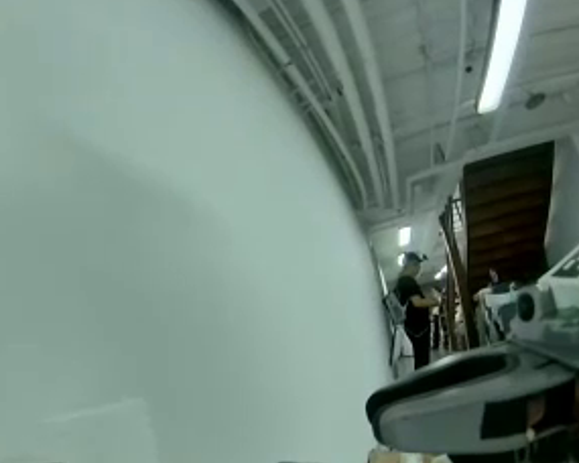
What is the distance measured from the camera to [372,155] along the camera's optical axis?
3030 mm

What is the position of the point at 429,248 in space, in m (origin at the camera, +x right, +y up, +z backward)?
(2.561, -0.229, -5.904)

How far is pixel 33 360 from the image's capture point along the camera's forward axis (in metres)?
0.130

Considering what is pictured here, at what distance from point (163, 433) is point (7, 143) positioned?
10.80 inches

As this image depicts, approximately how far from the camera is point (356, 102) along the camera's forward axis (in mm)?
2264

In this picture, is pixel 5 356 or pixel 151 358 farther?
pixel 151 358

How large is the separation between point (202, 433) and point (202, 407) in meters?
0.028

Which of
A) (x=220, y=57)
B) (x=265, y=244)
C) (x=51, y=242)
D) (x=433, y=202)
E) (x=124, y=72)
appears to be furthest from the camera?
(x=433, y=202)

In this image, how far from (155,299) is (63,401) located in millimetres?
133

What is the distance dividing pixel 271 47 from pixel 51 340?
185.1 centimetres

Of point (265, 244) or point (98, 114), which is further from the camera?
point (265, 244)

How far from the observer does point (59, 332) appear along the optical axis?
0.513ft

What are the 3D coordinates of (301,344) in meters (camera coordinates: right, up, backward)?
(0.035, -0.234, -0.641)

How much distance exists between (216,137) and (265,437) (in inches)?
19.76

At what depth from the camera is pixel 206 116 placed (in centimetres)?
54.0

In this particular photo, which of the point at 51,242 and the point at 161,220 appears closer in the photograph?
the point at 51,242

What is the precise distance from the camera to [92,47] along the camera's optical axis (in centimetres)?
30.1

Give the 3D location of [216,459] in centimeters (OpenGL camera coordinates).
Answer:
(-6.3, -24.4, -26.6)

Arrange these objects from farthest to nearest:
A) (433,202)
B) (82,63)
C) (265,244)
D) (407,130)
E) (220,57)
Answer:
(433,202), (407,130), (220,57), (265,244), (82,63)

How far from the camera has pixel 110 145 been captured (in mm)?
275

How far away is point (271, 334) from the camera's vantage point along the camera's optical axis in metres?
0.499

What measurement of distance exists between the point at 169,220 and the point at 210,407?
21.5 cm

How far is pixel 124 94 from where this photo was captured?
0.329 m
